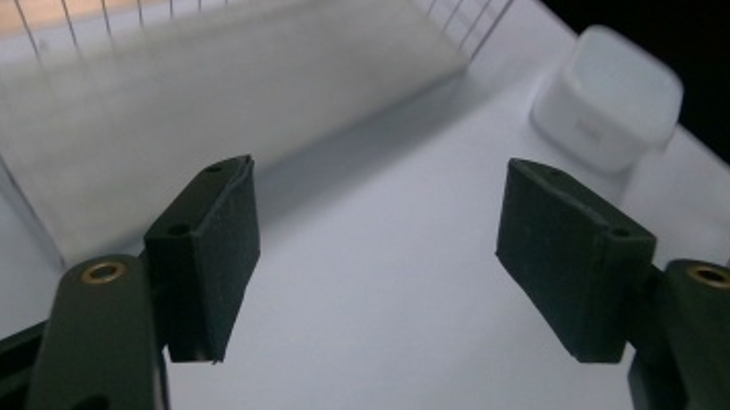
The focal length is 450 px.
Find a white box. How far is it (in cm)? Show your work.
Pixel: (607, 99)
Edge pixels: (560, 68), (666, 145)
Size in the image = √((666 - 560)² + (145 - 68)²) = 131 px
Actual size ≈ 11.2 cm
Depth = focal length · actual size / size in the image = 450 · 11.2 / 131 = 38.5 cm
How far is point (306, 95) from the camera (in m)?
0.36
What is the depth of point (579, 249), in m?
0.08
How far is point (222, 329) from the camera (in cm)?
8.5
